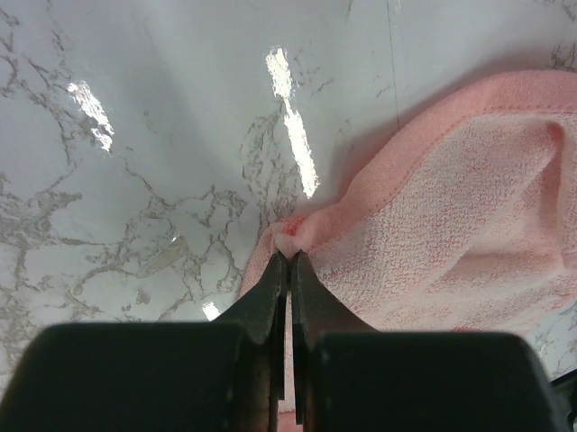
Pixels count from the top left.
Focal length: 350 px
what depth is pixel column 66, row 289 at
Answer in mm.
That's 141 mm.
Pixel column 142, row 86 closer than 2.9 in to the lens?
nope
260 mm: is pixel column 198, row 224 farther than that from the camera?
nope
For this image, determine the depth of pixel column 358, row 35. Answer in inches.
I'd estimate 5.0 in.
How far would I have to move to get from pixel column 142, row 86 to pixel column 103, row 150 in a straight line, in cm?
They're about 2.6 cm apart.
